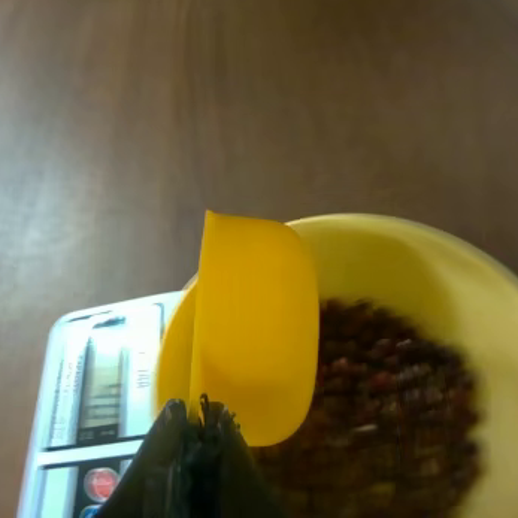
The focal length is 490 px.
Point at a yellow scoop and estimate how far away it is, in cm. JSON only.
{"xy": [245, 362], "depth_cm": 11.2}
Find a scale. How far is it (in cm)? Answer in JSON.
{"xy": [96, 412], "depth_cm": 22.1}
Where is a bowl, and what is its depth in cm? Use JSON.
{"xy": [388, 261], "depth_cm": 18.0}
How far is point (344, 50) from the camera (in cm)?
39.7
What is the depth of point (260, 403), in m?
0.112
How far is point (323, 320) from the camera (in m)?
0.197
